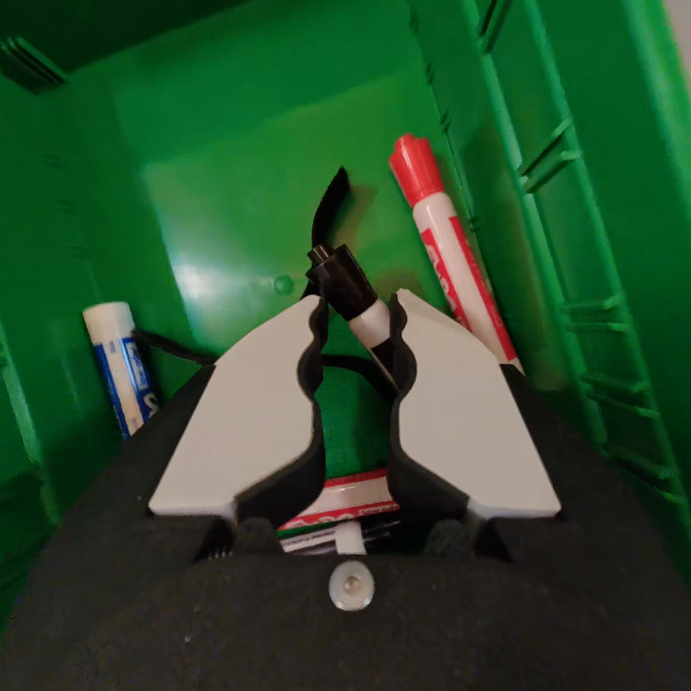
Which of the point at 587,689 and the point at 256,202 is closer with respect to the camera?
the point at 587,689

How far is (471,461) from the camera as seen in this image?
0.071m

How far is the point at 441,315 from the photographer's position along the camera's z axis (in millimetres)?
115

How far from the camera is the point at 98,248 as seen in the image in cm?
18.8

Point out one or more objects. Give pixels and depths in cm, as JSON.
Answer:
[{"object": "black-and-white marker", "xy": [342, 280], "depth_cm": 12.9}, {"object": "black strap", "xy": [327, 207], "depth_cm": 17.0}, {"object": "green bin", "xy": [540, 125], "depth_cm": 10.0}, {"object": "blue-labelled marker", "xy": [119, 362], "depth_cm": 17.3}, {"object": "red-capped marker", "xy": [443, 241], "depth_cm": 15.2}]

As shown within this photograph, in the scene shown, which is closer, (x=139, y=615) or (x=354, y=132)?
(x=139, y=615)

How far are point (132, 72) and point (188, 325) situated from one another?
4.95 inches

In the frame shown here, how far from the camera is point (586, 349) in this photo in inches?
4.47

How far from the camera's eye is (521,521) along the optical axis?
0.204 feet

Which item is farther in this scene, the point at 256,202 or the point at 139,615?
the point at 256,202

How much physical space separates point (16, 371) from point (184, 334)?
0.063 m

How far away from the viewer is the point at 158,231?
185 millimetres

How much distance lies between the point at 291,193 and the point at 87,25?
0.113 m

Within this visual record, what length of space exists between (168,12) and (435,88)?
126 mm

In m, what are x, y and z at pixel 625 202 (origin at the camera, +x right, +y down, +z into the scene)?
(0.064, -0.033, 0.082)

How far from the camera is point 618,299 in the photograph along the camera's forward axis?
3.67 inches

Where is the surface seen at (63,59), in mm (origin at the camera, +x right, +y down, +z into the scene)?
(-132, -136, 176)

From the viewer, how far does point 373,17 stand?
16.5 cm
